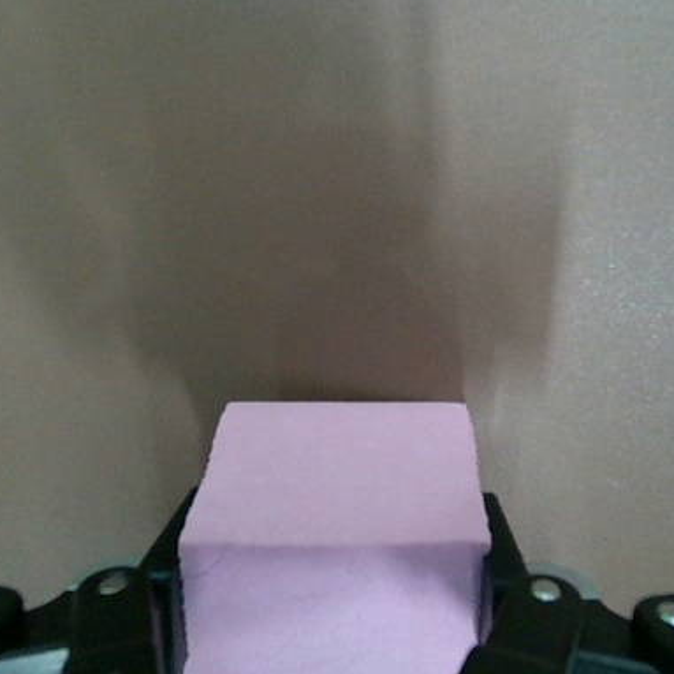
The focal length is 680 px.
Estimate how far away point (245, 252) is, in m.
0.171
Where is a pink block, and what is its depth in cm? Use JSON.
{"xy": [337, 541], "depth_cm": 12.0}
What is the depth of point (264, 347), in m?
0.178
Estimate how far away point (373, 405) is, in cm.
16.7
